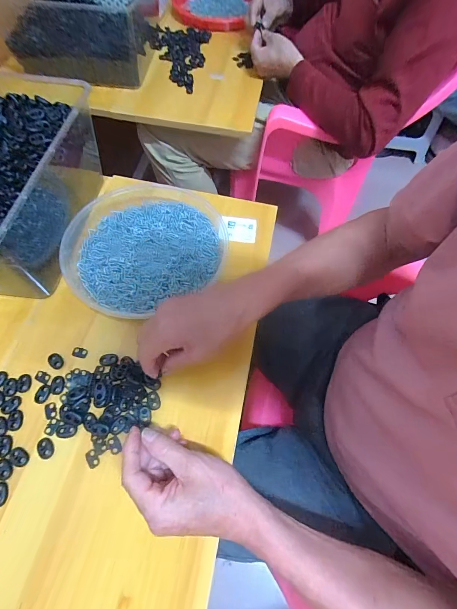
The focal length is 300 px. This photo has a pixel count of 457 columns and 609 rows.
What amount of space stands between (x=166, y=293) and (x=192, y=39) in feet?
2.47

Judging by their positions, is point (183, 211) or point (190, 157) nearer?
point (183, 211)

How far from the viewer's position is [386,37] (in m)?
0.53

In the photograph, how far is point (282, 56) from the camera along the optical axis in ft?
2.16

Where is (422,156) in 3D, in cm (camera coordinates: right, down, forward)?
(88.2, -67.3, 135.8)

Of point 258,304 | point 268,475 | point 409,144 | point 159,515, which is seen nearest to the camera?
point 159,515

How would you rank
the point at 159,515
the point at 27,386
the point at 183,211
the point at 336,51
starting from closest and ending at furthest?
the point at 159,515, the point at 27,386, the point at 183,211, the point at 336,51

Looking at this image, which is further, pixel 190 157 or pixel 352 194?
pixel 352 194

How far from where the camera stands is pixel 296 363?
499 millimetres

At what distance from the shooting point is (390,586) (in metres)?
0.26

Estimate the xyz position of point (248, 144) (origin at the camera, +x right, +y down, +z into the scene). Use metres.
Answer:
(0.049, -0.397, 0.745)

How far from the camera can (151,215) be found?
483 millimetres

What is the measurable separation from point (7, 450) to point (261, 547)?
283mm

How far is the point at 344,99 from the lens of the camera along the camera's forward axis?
0.61 m

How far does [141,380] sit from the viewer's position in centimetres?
36.9

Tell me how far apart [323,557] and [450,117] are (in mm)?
1528

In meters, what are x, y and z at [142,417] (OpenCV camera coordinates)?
(-0.100, 0.131, 0.356)

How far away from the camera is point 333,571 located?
0.26 meters

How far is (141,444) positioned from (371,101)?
2.211ft

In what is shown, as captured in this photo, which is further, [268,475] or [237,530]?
[268,475]

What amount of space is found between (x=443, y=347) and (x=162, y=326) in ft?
0.79

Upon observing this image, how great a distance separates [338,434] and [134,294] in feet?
1.03

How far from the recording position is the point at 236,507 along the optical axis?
27.4 cm
